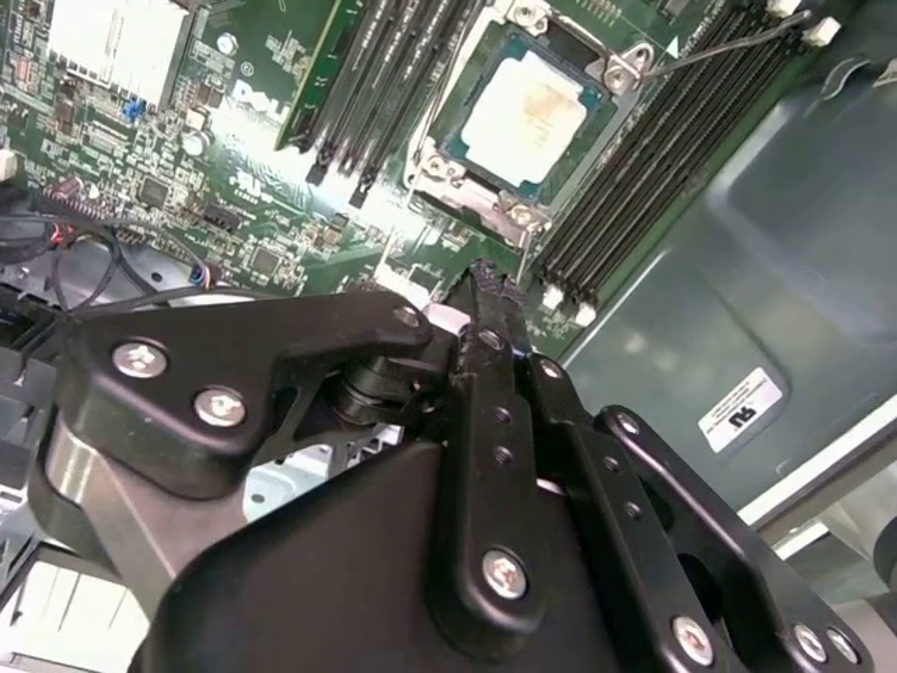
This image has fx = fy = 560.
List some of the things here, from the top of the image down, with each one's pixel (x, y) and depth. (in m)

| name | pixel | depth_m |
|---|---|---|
| green RAM module | [334, 45] | 0.206 |
| green motherboard | [222, 163] | 0.252 |
| black RAM slot | [576, 229] | 0.268 |
| black cable | [112, 246] | 0.268 |
| black cable | [142, 283] | 0.277 |
| black cable | [174, 295] | 0.272 |

